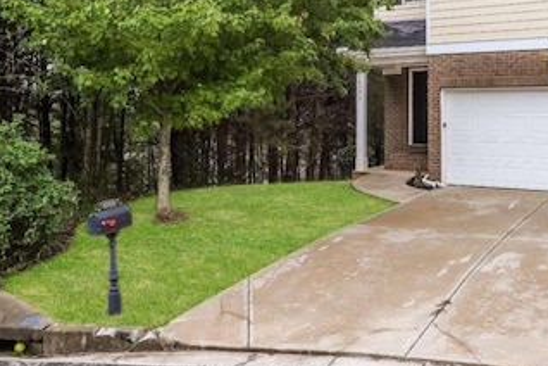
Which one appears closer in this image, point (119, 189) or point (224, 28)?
point (224, 28)

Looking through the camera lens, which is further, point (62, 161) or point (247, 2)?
point (62, 161)

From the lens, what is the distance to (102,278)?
267 inches

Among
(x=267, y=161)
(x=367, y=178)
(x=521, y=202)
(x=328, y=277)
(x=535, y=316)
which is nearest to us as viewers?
(x=535, y=316)

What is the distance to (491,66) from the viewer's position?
35.2 ft

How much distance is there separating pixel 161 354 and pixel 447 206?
582cm

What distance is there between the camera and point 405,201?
33.6 ft

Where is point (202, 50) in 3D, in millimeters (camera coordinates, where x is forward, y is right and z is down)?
(8219, -918, -1723)

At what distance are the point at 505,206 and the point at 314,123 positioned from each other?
8050 millimetres

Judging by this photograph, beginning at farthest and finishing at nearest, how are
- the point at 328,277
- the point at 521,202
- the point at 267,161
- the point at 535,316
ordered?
the point at 267,161, the point at 521,202, the point at 328,277, the point at 535,316

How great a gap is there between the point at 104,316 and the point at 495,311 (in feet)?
10.7

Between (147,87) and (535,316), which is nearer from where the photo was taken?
(535,316)

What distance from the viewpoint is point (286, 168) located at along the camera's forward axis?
17.2m

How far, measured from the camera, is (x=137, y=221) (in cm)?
927

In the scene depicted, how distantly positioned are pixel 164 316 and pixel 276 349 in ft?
3.86

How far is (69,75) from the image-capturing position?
8.31 metres

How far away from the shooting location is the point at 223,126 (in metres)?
15.8

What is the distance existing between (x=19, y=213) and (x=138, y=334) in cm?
249

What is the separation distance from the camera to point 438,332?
4886mm

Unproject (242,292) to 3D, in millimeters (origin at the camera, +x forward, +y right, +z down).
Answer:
(6108, -277, 1002)

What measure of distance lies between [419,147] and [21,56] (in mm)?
7955

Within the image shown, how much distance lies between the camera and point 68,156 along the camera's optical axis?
1325 centimetres

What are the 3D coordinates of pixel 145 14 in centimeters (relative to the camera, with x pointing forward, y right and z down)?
(711, -143, -189)
